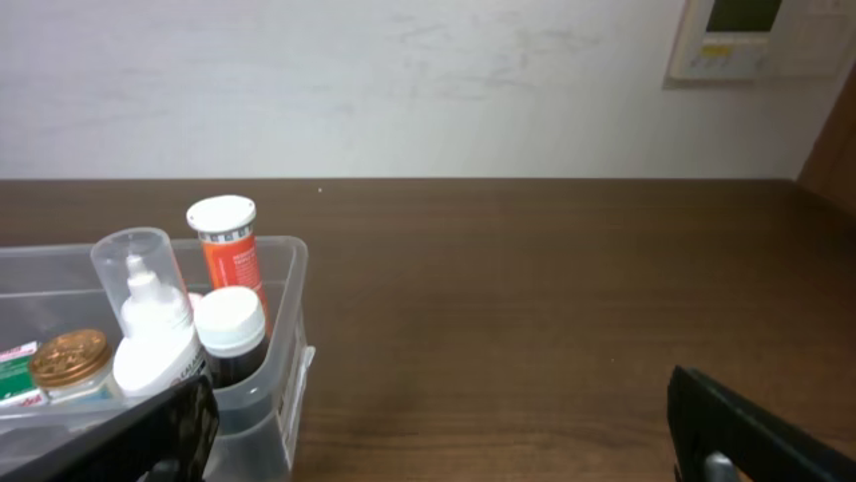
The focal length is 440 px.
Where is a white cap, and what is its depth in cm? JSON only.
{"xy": [230, 313], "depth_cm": 20.2}
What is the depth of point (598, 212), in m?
0.54
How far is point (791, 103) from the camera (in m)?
0.59
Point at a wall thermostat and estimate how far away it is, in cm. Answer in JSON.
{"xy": [746, 39], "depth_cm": 53.7}
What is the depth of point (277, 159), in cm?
61.6
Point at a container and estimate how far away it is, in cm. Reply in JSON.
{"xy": [55, 303], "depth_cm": 30.0}
